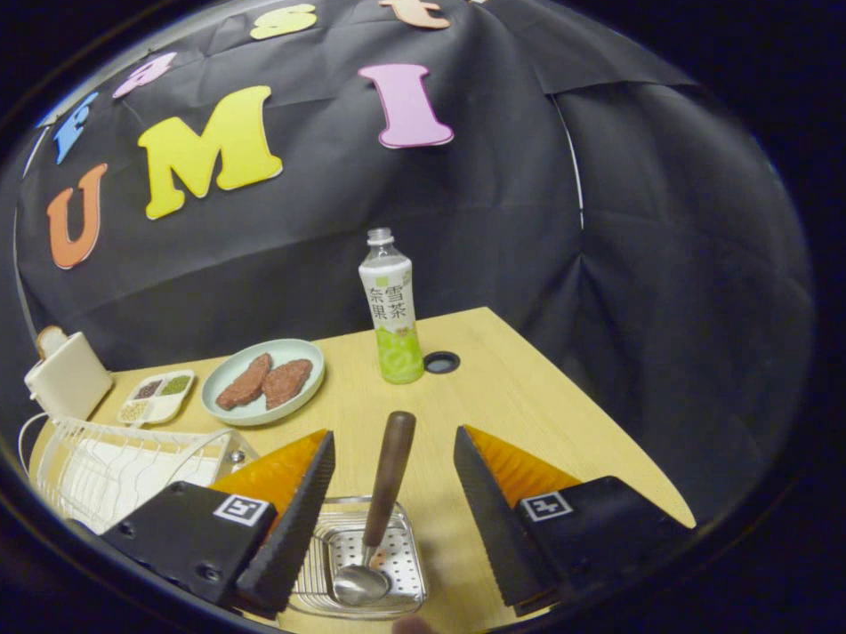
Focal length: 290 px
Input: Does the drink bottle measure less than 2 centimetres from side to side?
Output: Nope.
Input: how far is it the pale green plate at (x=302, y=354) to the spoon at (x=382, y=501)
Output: 39.4 centimetres.
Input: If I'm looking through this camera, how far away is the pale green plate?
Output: 47.0 centimetres.
